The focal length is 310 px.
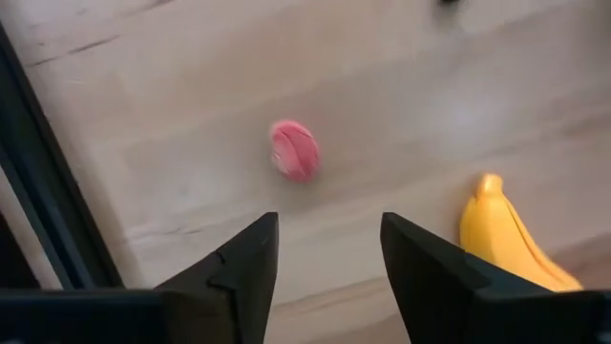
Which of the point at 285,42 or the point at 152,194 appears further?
the point at 152,194

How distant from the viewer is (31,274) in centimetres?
20.1

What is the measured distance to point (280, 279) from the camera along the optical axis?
20.3 cm

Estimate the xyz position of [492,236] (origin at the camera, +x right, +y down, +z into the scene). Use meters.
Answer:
(0.098, 0.033, 0.164)

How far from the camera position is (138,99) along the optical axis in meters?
0.183

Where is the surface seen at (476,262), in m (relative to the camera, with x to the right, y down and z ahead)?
(0.038, 0.020, 0.070)

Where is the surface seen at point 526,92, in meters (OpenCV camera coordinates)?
(0.124, -0.047, 0.173)

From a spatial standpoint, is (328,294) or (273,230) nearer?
(273,230)

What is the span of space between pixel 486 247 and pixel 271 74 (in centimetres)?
15.3

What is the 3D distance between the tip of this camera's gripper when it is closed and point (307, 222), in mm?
86

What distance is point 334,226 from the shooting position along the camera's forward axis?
194 mm

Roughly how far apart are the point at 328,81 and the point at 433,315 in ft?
0.448

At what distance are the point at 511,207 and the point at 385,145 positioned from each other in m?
0.076

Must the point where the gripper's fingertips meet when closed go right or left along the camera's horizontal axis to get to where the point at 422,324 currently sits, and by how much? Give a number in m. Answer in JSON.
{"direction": "right", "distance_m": 0.019}

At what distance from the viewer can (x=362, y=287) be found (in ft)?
0.663

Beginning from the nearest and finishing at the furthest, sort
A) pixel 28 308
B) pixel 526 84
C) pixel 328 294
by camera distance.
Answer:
pixel 28 308 < pixel 526 84 < pixel 328 294

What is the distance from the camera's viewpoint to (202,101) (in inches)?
7.15

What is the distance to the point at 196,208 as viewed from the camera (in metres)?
0.195

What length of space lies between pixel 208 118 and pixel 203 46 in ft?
0.134

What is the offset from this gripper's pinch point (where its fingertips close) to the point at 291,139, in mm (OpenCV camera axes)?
(-18, -38, 54)

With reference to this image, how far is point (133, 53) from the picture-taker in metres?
0.177

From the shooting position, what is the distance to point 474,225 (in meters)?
0.175

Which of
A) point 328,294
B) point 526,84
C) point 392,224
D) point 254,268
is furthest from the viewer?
point 328,294

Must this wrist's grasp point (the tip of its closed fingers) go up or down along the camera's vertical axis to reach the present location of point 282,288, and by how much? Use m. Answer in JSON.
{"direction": "down", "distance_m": 0.056}

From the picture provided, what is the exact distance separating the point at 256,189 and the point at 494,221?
135 mm

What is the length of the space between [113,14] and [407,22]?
165 millimetres

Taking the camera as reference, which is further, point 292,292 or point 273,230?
point 292,292
